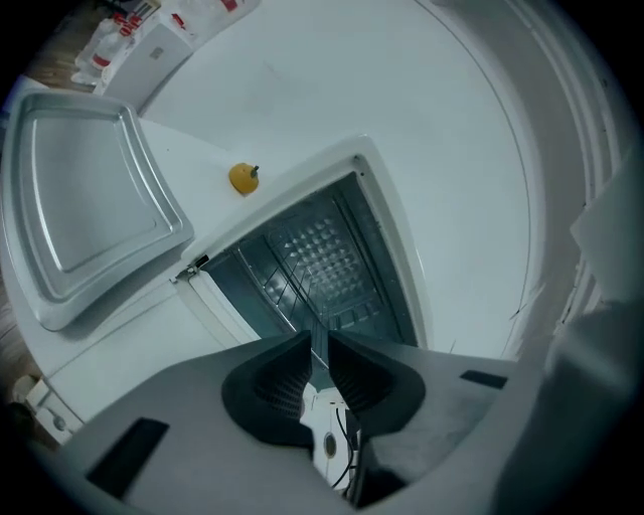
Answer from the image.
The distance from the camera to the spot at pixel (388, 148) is 44 cm.
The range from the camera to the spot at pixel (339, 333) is 10 cm.
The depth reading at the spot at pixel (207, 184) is 29 cm.
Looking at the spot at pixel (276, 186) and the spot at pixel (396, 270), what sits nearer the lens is the spot at pixel (276, 186).
